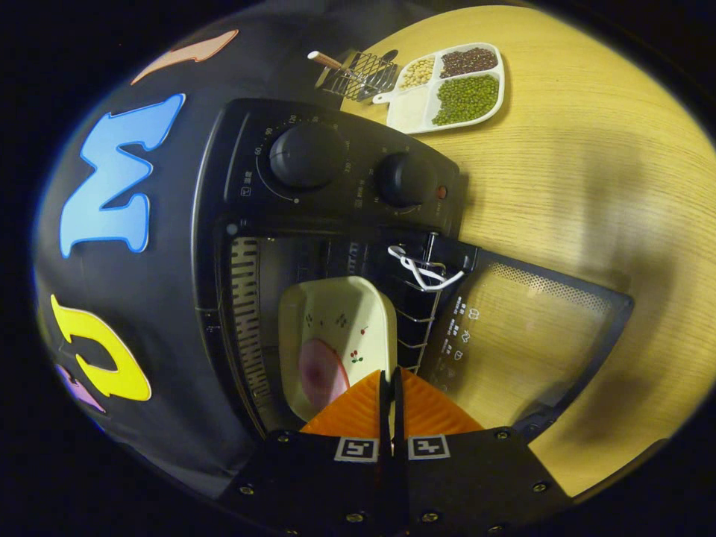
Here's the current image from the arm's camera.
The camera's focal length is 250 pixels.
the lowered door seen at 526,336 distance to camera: 129 mm
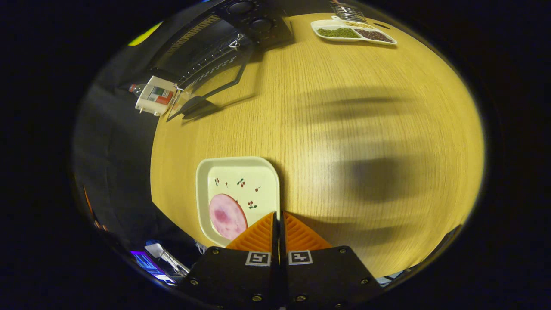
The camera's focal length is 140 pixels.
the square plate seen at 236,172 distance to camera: 173 mm
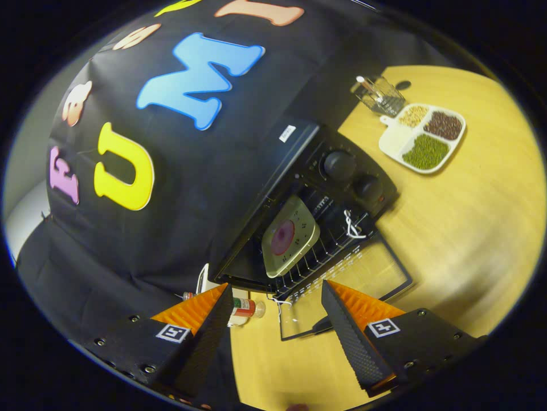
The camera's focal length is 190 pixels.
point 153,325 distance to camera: 59 mm
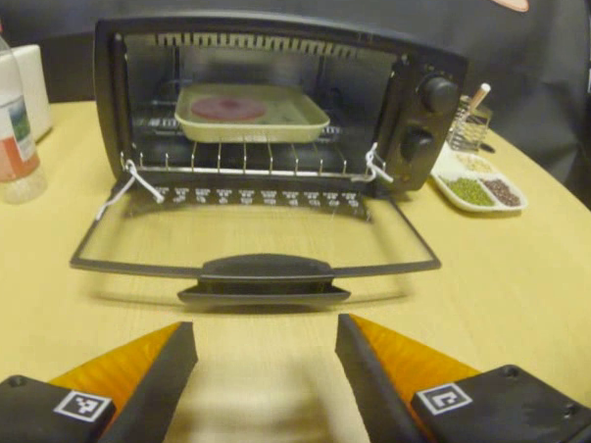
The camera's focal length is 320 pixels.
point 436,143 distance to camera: 284 mm
